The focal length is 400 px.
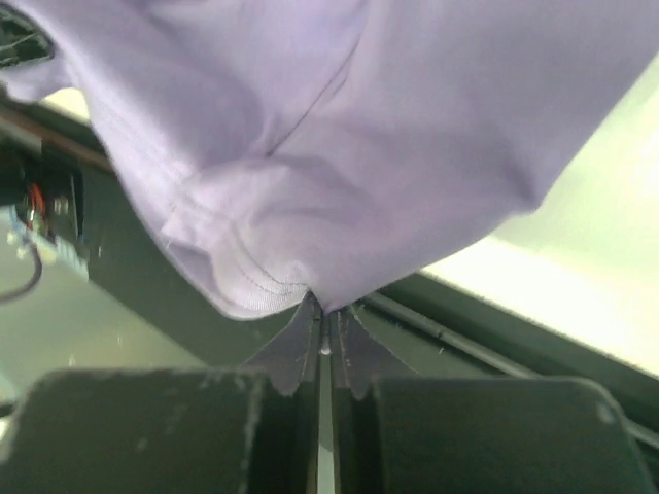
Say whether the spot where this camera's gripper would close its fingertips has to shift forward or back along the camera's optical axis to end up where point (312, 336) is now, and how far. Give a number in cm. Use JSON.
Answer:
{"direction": "back", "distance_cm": 4.9}

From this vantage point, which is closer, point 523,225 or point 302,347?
point 302,347

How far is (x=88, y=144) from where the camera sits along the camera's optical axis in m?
0.346

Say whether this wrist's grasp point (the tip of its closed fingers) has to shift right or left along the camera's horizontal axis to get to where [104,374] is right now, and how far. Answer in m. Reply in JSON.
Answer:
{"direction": "left", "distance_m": 0.018}

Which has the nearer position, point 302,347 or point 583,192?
point 302,347

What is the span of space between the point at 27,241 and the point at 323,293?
0.454 m

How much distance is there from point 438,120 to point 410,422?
0.563 ft

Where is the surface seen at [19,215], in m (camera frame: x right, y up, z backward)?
(-0.324, 0.035, -0.413)

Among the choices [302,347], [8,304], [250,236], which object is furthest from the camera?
[8,304]

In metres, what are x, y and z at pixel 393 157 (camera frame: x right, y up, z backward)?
(0.027, 0.041, -0.180)

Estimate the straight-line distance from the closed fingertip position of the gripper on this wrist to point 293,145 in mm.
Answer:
84

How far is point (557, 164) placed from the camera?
0.180 m

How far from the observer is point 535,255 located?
20.0cm

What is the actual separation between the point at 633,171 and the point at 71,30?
24.0 centimetres

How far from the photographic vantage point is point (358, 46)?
0.190m

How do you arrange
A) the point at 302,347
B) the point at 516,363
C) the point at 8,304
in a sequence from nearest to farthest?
the point at 302,347, the point at 516,363, the point at 8,304

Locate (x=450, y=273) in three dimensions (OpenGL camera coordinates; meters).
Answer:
(0.065, -0.013, -0.223)

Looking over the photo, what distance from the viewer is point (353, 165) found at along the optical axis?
180 mm

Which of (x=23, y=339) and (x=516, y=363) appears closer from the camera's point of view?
(x=516, y=363)

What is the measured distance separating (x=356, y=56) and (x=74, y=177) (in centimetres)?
29.4

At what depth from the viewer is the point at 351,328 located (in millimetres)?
105

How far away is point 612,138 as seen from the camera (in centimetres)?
17.2

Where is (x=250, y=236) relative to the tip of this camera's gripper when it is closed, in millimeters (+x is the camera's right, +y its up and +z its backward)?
(-31, 23, -13)

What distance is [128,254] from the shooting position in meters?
0.355

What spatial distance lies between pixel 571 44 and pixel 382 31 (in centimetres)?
7.7

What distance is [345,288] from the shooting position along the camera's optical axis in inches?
5.46

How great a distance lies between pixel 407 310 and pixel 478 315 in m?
0.040
